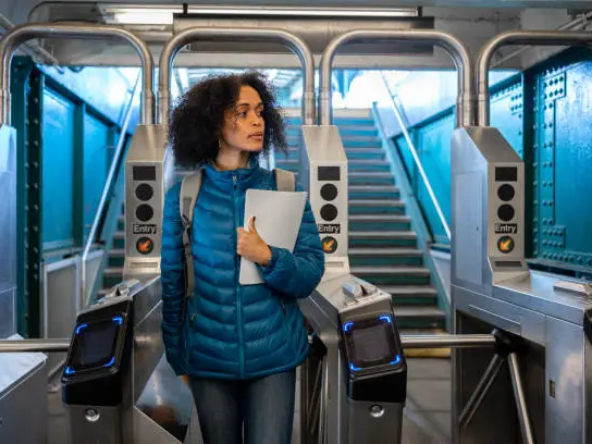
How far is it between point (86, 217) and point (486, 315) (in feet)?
12.4

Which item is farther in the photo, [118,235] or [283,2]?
[118,235]

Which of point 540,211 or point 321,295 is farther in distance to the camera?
point 540,211

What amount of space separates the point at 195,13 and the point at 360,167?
379 centimetres

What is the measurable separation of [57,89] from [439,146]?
3.35 meters

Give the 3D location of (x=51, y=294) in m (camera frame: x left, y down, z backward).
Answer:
(1.77, 0.52, -4.33)

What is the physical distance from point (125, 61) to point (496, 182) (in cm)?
273

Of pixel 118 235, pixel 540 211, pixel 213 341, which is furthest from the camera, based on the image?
pixel 118 235

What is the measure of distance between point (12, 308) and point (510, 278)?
2.24 metres

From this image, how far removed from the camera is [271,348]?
141 centimetres

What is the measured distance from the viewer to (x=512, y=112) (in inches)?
171

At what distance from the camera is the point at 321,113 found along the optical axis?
10.1 feet

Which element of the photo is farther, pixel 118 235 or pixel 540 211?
pixel 118 235

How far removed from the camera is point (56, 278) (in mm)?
4391

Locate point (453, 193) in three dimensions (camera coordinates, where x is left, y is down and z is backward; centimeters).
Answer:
(-81, -15, -305)

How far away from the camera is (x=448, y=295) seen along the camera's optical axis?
202 inches

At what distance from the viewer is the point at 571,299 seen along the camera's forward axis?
6.54 feet

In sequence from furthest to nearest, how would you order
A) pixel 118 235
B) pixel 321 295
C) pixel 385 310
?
1. pixel 118 235
2. pixel 321 295
3. pixel 385 310

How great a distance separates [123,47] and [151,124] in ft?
4.72

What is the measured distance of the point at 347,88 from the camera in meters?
9.59

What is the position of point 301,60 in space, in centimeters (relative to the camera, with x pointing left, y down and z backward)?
(-3, -82, -304)

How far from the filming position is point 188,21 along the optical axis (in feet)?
11.1

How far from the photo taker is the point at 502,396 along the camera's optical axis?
285cm
